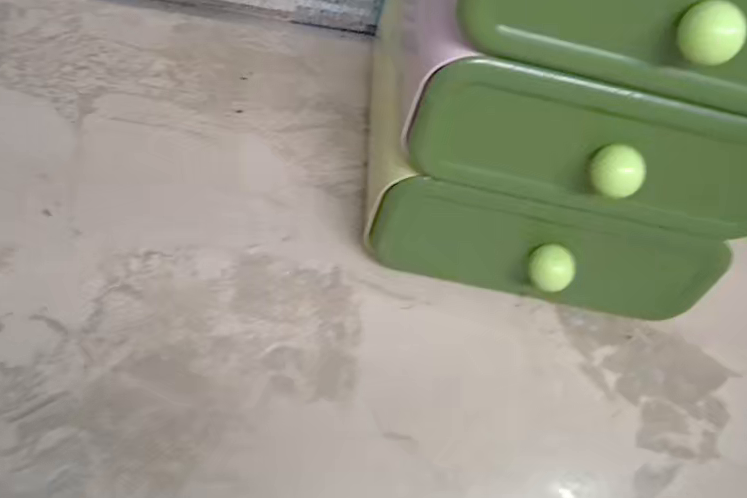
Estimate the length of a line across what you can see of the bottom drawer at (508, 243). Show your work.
Actual span ~ 19.5 cm
Edge pixels: (375, 215), (710, 287)
Apparent span = sqrt((710 - 375)**2 + (287 - 215)**2) = 343 px
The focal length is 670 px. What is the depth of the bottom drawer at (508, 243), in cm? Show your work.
Distance = focal length * actual span / apparent span = 670 * 19.5 / 343 = 38.1 cm
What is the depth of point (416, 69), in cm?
31.9
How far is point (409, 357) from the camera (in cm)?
35.8
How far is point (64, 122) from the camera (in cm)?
42.6
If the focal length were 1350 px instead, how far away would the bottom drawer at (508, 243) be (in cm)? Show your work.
Distance = focal length * actual span / apparent span = 1350 * 19.5 / 343 = 76.7 cm
